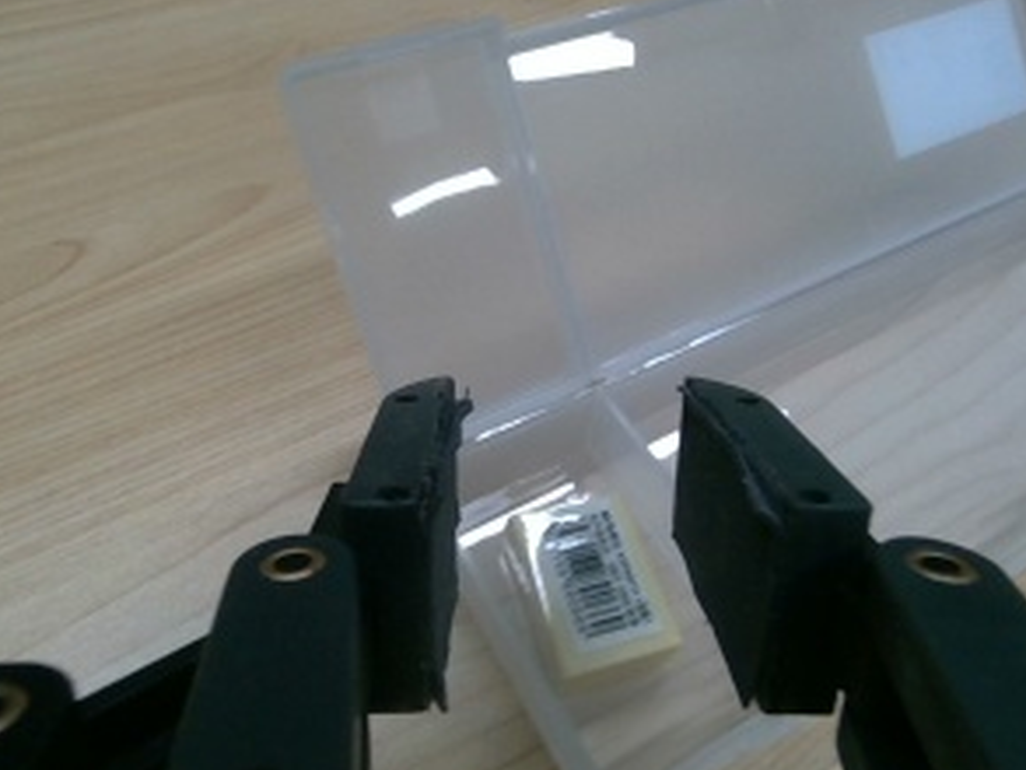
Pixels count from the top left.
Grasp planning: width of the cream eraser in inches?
1.0 inches

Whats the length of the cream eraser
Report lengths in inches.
1.4 inches

